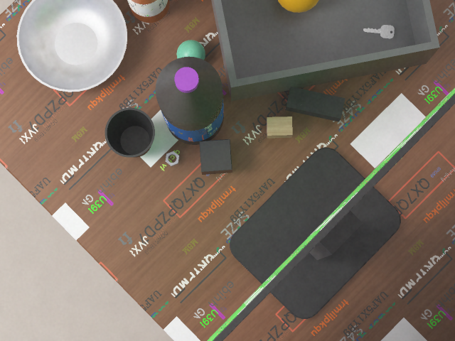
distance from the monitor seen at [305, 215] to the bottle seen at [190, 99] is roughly 0.34 meters
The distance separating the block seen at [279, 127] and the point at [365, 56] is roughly 0.17 meters.
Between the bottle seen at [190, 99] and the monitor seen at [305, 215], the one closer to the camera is the bottle.
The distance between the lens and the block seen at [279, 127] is 1.74 meters.
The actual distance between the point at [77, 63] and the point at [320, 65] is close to 0.38 meters.
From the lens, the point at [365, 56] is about 1.66 meters away.
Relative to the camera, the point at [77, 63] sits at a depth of 1.78 meters.
